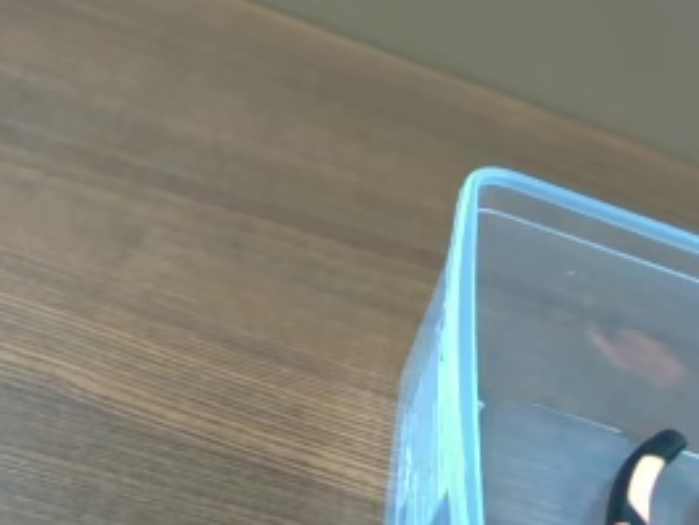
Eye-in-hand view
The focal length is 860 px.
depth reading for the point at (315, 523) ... 29.3 centimeters
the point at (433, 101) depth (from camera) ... 57.1 centimeters
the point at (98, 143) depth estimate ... 41.7 centimeters
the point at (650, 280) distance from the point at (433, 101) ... 27.8 centimeters
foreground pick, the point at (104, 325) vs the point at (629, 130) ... the point at (104, 325)
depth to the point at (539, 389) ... 36.7 centimeters
